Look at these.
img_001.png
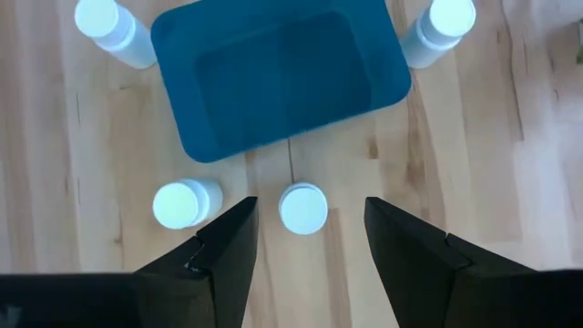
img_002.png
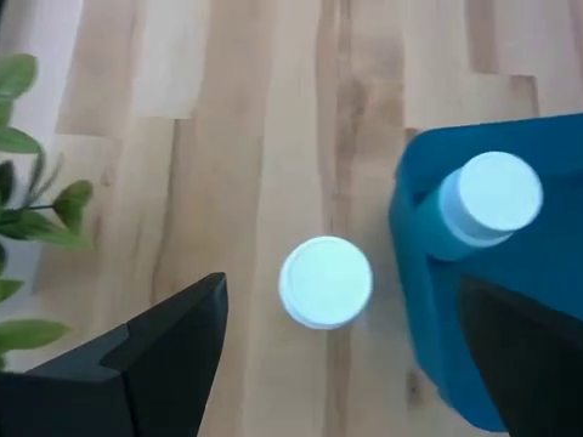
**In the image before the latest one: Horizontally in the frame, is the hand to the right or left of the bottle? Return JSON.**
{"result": "left"}

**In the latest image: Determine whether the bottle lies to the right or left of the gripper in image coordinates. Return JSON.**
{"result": "right"}

